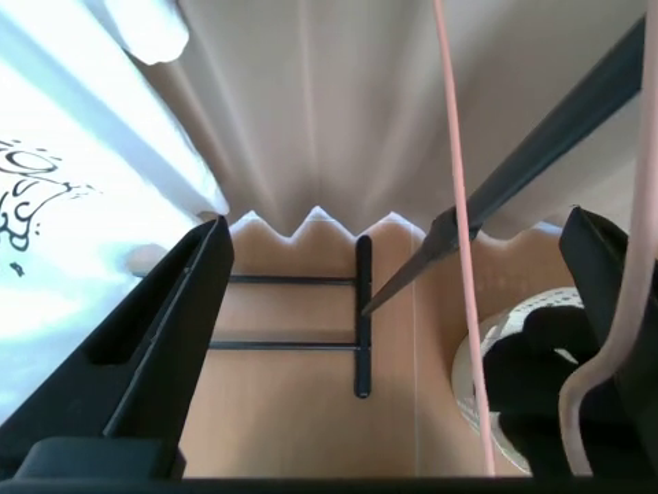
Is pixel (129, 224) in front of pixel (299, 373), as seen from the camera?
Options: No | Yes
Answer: Yes
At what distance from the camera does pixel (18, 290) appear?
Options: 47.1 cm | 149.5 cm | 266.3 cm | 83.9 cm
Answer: 47.1 cm
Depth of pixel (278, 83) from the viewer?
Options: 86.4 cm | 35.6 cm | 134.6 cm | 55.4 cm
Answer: 55.4 cm
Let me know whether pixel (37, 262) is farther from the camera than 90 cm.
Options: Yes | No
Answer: No
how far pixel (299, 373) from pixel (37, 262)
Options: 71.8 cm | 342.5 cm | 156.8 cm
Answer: 71.8 cm
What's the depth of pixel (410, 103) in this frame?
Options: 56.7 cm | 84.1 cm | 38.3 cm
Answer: 56.7 cm
